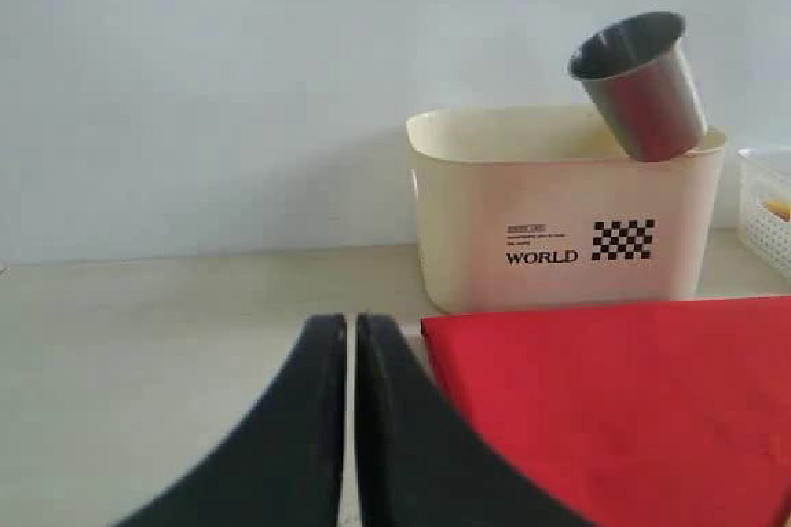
Q: Estimate the distance between the fingertips and the red cloth near (645, 413).
A) 38 cm
B) 216 cm
C) 67 cm
D) 121 cm
A: A
